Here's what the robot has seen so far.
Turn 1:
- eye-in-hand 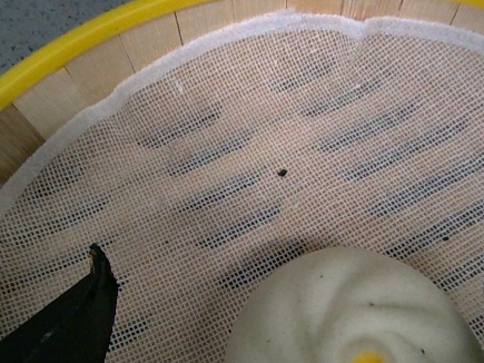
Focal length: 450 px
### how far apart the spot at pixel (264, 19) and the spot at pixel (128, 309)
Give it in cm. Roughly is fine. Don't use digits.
ten centimetres

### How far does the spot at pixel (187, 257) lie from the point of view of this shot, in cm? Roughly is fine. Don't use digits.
thirteen centimetres

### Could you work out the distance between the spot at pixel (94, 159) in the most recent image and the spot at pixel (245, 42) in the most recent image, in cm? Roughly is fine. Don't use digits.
six centimetres

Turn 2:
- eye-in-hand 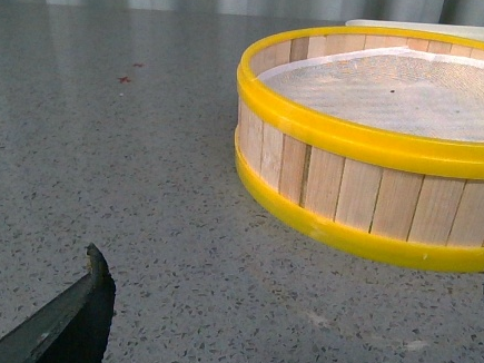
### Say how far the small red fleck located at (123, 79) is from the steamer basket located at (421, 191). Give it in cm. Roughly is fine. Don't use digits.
thirty-three centimetres

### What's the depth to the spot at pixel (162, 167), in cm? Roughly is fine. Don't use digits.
twenty-nine centimetres

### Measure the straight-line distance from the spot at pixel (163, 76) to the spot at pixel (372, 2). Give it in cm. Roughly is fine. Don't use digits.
forty-four centimetres

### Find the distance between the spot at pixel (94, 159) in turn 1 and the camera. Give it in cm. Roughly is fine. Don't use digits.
fourteen centimetres

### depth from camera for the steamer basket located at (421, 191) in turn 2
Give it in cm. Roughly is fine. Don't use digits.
nineteen centimetres

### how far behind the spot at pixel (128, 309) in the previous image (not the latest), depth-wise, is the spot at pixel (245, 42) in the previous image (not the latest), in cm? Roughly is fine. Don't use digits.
two centimetres

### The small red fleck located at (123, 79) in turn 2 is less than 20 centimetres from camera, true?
no

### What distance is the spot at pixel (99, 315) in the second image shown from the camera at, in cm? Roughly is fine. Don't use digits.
nine centimetres

